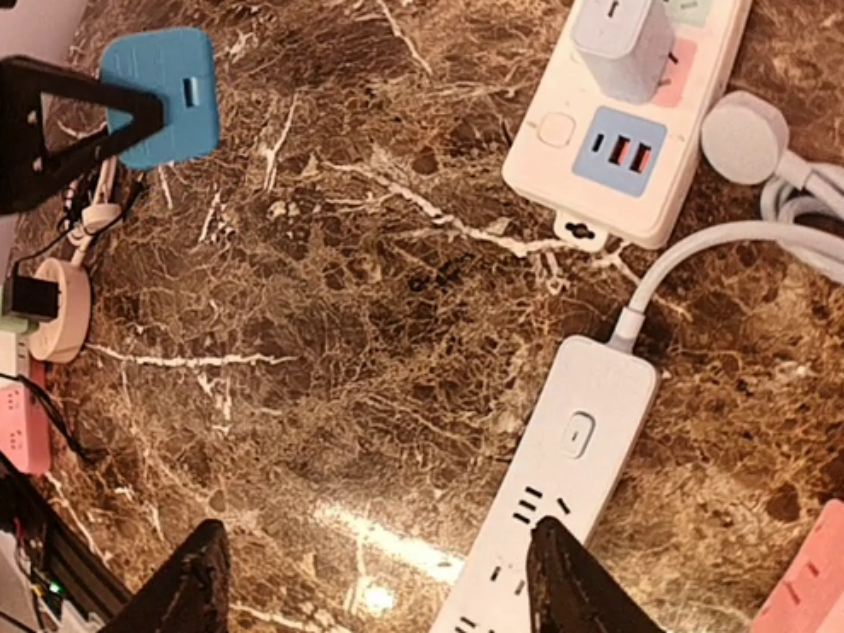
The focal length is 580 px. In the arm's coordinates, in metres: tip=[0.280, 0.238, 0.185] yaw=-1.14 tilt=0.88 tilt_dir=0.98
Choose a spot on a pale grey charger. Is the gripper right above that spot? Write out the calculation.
Pale grey charger: at (621, 9)
Spot straight below the gripper: (582, 464)
Gap right in the picture: about 0.046 m
Gap up in the picture: about 0.166 m
Picture right, in the arm's axes = (cos(yaw), sin(yaw)) = (cos(-1.14), sin(-1.14)) = (0.418, -0.909)
Picture up, in the arm's axes = (-sin(yaw), cos(yaw)) = (0.909, 0.418)
Move = gap right * picture right + gap up * picture up = 0.046 * (0.418, -0.909) + 0.166 * (0.909, 0.418) = (0.170, 0.028) m
Goal = tip + move = (0.280, 0.238) + (0.170, 0.028) = (0.450, 0.266) m
Length of the move = sqrt(0.170^2 + 0.028^2) = 0.172 m
Lined up (within 0.02 m)? 0.172 >= 0.02, so no
